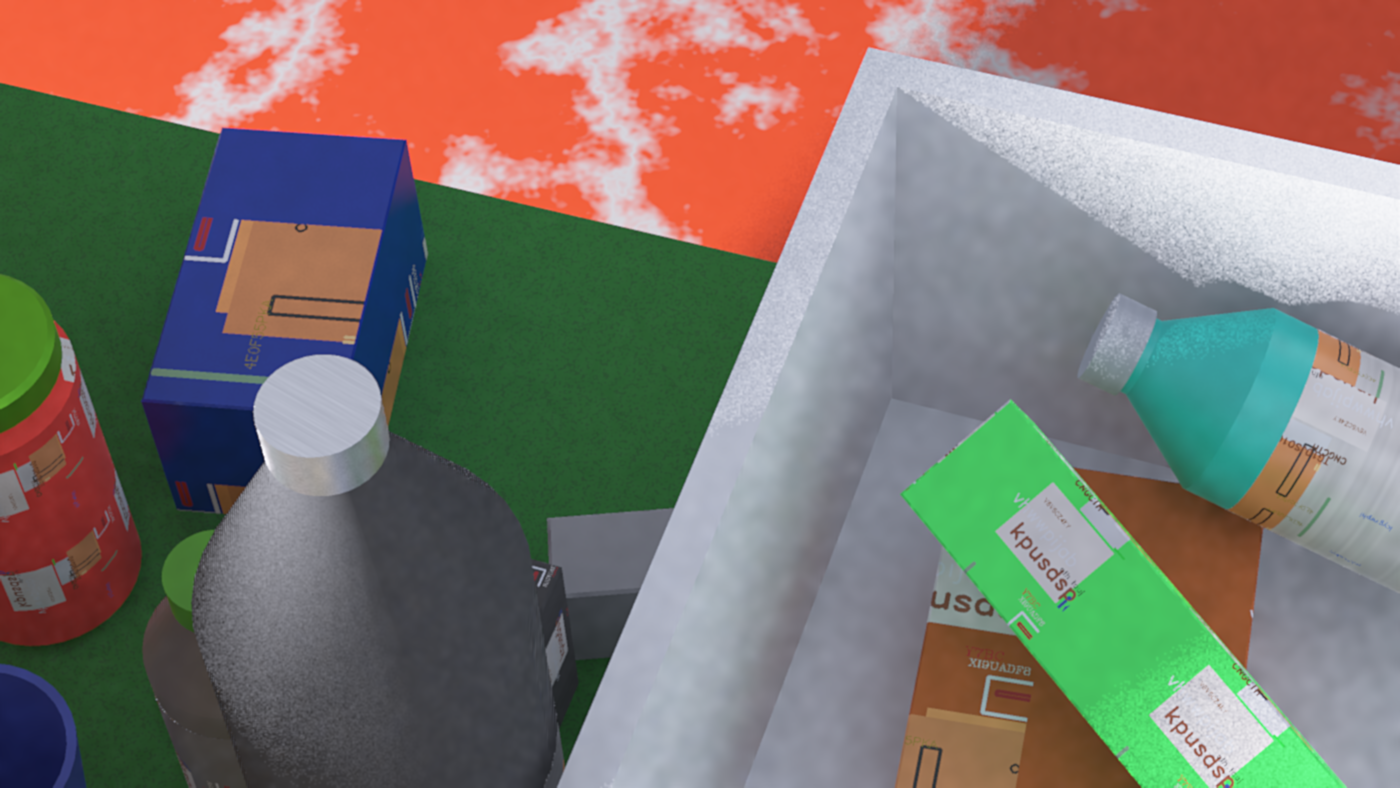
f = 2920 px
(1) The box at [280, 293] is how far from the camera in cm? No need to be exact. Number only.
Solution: 102
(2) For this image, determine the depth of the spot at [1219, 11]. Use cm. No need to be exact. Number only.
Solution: 209
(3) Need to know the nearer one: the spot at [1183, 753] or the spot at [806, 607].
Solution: spot at [1183, 753]
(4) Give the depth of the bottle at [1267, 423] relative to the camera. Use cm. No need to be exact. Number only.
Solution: 90
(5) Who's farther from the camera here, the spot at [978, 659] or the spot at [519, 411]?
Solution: spot at [519, 411]
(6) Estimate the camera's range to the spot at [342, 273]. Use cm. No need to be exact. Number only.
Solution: 102
